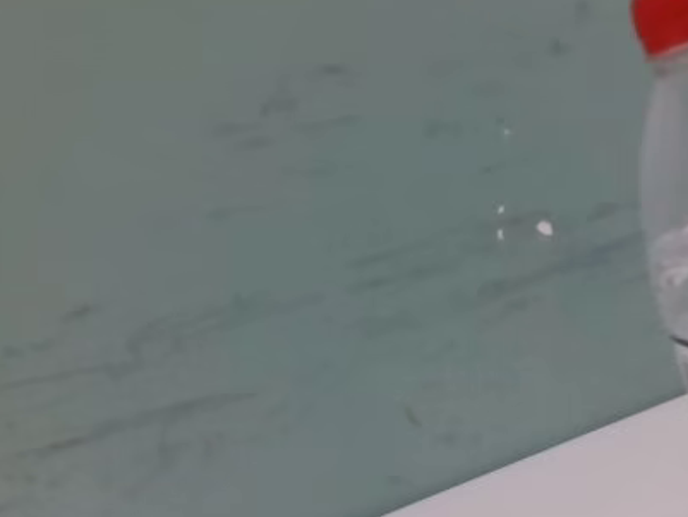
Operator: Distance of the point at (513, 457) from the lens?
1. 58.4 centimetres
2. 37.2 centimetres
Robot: 1.
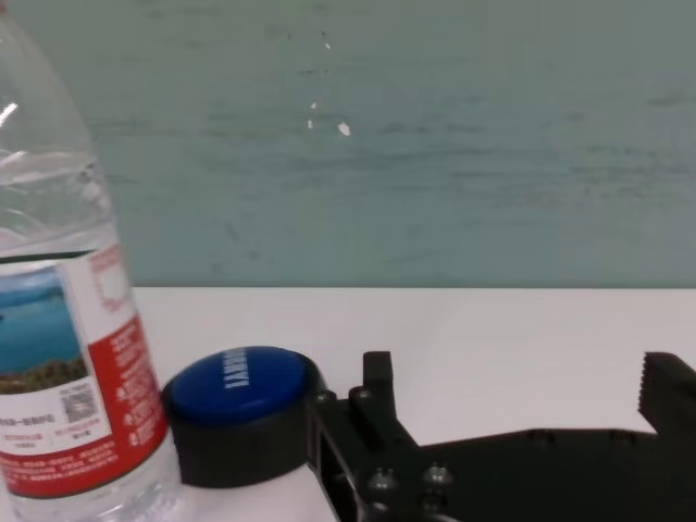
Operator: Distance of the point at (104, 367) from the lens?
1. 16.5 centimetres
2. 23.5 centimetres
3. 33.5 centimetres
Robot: 2.
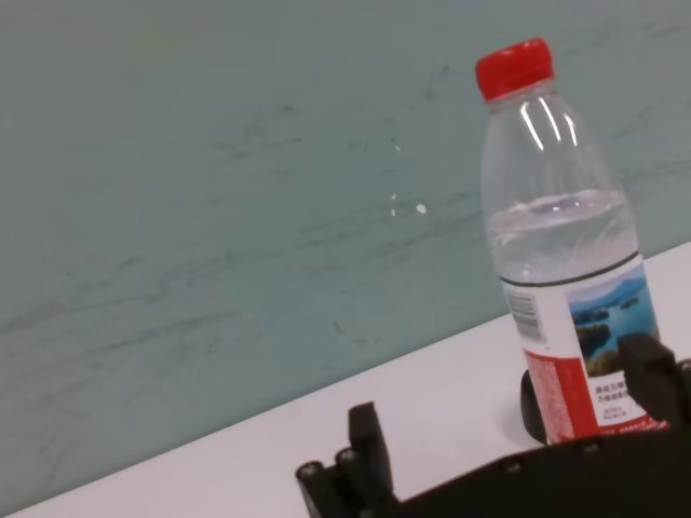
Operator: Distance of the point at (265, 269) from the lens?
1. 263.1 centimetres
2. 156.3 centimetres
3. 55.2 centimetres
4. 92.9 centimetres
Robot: 3.
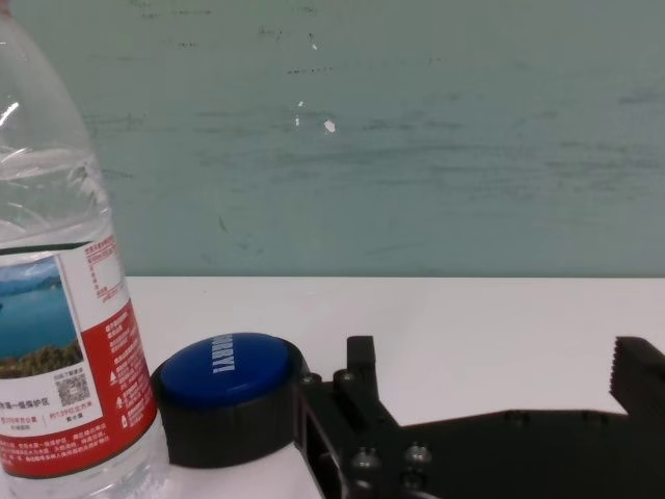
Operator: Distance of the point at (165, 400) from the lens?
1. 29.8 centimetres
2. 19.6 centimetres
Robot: 1.
